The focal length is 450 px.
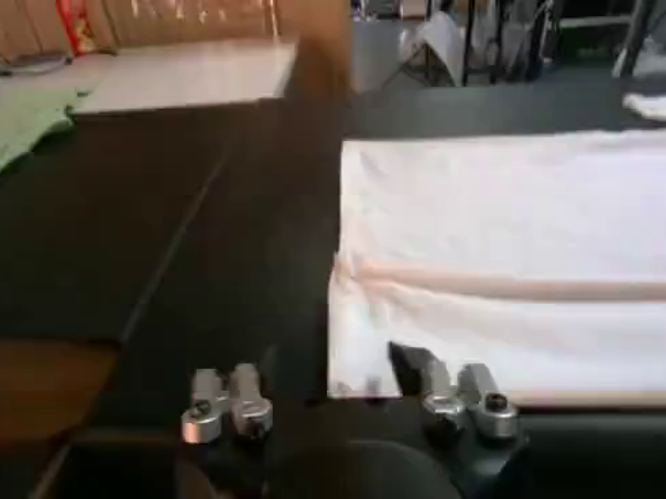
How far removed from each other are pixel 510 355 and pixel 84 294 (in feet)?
1.04

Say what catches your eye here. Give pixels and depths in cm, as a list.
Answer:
- T-shirt [533,244]: 36.0 cm

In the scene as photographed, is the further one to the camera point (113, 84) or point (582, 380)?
point (113, 84)

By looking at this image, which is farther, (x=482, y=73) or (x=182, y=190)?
(x=482, y=73)

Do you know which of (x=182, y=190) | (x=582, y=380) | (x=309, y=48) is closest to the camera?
(x=582, y=380)

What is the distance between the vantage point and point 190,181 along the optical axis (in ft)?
1.67

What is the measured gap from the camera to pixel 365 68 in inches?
158.49

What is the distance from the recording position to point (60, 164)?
0.57m

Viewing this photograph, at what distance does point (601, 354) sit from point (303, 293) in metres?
0.19

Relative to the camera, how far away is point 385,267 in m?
0.34

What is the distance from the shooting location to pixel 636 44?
223.6 cm

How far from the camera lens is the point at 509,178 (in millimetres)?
449

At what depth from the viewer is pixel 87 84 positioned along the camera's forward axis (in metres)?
0.92

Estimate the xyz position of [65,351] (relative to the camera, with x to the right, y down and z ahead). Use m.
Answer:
(-0.185, 0.071, 0.300)

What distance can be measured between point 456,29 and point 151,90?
3146 millimetres

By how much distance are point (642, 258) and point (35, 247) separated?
516 millimetres

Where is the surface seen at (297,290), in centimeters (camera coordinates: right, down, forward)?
(-2.7, 3.1, 34.0)

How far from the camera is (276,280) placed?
0.35m
